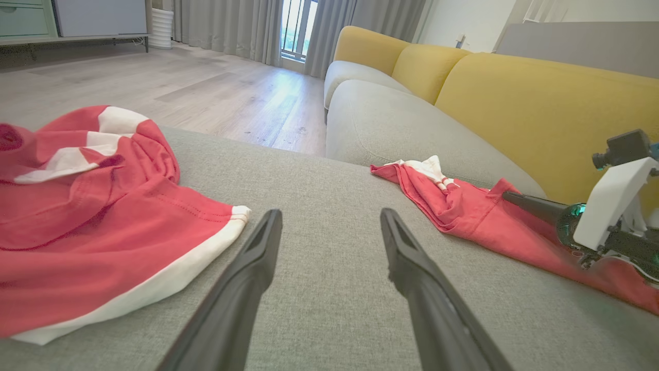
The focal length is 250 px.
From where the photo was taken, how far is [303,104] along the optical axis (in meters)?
2.065

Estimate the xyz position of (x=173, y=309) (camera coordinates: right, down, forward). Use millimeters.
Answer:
(-92, 66, 145)

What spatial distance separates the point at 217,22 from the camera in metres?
3.051

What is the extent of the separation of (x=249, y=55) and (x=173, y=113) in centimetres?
244.3

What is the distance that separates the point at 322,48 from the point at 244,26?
0.998 meters

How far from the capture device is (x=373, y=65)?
2.504m

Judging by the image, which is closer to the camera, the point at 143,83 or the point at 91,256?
the point at 91,256

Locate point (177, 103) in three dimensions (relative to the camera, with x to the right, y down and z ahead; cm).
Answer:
(-87.2, -53.2, 141.7)

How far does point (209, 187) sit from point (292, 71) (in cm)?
338.0

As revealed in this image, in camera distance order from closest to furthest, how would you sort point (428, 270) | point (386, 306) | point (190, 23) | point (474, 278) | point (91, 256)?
point (428, 270) → point (91, 256) → point (386, 306) → point (474, 278) → point (190, 23)

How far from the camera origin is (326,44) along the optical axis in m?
3.211

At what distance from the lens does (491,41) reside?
1.602 meters

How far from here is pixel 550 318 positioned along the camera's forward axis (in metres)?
0.203

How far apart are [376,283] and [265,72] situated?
306.4 cm

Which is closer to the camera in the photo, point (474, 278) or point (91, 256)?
point (91, 256)

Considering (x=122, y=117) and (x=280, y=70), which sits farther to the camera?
(x=280, y=70)

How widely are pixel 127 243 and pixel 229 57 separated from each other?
344.7cm

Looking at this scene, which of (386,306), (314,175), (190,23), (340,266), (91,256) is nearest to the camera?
(91,256)

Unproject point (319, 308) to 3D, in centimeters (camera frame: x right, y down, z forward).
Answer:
(-0.7, 7.5, 16.7)

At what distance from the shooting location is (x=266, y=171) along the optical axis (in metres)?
0.301

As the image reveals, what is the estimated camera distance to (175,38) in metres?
3.071

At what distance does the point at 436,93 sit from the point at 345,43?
134.7 cm

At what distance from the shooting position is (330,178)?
328 millimetres
